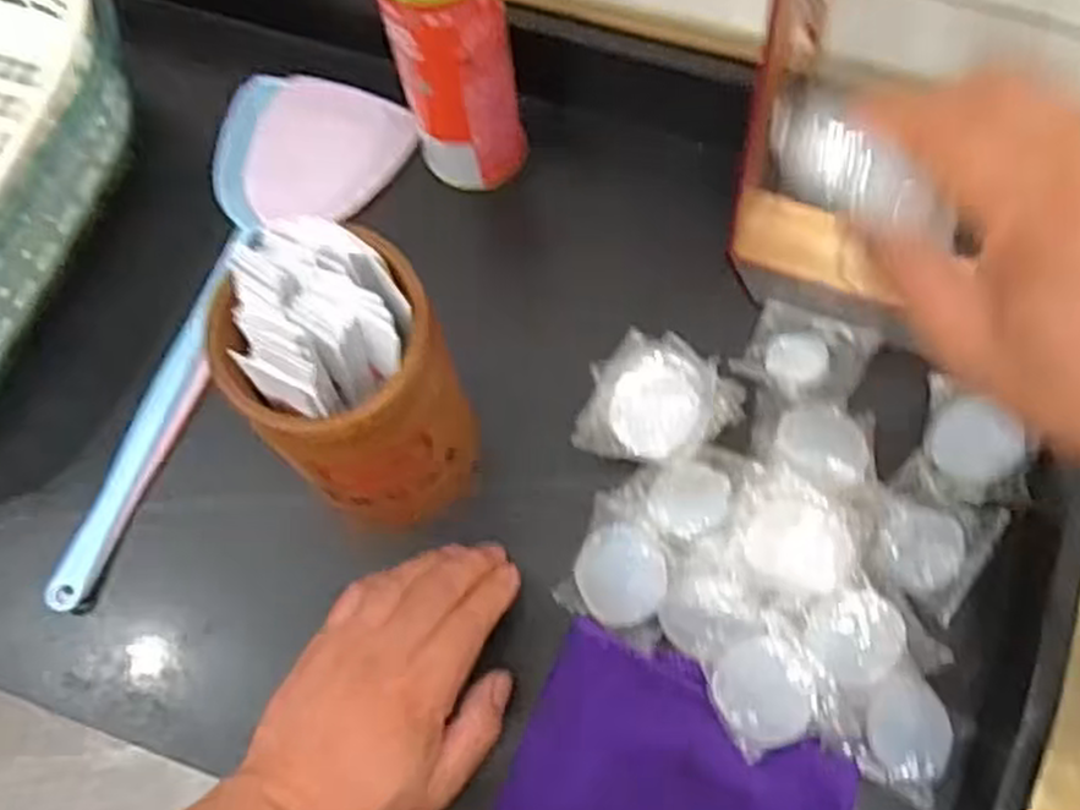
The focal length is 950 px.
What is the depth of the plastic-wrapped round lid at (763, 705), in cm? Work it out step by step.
Opposite edges: (742, 640), (794, 743)
Physical size ~ 5.8 cm
Apparent size = sqrt((794 - 742)**2 + (743 - 640)**2) = 115 px
Distance = focal length * physical size / apparent size = 950 * 5.8 / 115 = 47.9 cm
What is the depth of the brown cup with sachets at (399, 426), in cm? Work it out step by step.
Opposite edges: (348, 225), (469, 487)
Physical size ~ 14.3 cm
Apparent size = sqrt((469 - 348)**2 + (487 - 225)**2) = 289 px
Distance = focal length * physical size / apparent size = 950 * 14.3 / 289 = 47.0 cm
